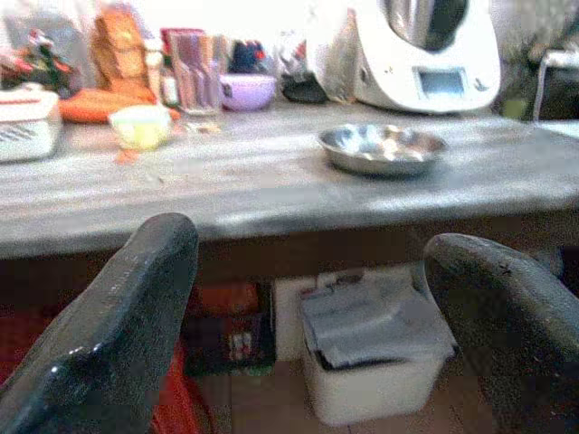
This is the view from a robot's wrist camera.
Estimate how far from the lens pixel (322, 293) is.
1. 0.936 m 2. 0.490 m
1
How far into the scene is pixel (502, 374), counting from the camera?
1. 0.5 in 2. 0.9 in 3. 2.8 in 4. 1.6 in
3
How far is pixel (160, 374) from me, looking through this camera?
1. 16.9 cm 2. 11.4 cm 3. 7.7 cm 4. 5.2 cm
3
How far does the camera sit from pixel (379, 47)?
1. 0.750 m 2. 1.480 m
1
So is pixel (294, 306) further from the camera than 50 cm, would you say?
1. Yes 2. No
1
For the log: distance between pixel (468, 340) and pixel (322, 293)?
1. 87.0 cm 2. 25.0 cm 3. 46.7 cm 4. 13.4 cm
1
